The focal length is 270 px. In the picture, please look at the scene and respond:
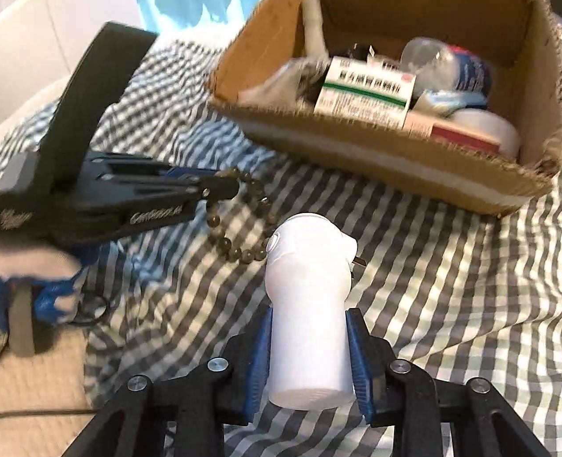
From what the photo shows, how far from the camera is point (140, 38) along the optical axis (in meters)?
0.079

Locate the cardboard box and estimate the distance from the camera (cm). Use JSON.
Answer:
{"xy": [397, 164], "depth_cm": 17.9}

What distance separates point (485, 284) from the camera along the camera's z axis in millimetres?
160

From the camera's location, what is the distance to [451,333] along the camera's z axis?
0.147 meters

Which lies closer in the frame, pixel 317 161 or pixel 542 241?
pixel 542 241

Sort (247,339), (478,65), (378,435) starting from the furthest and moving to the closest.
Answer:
(478,65), (378,435), (247,339)

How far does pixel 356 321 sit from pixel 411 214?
0.157 meters

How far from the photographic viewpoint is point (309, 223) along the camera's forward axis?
134mm

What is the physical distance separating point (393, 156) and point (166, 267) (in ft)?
0.703

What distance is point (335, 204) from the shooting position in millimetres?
249

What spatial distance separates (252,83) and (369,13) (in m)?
0.184

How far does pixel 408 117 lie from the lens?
0.526 ft

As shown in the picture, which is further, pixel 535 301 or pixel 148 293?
pixel 148 293

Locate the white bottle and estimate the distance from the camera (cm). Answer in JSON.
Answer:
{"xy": [307, 314], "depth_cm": 10.1}

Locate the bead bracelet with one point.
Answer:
(243, 221)

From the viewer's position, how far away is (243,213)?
0.257 meters

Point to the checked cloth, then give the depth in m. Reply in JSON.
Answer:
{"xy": [507, 300], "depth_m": 0.134}

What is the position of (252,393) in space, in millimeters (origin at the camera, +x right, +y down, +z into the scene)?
(-9, 47, 67)

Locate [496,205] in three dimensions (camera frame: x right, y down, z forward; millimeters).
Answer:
(164, -20, 160)

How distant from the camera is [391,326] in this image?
165 millimetres

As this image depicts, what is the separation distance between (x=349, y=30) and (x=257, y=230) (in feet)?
0.996
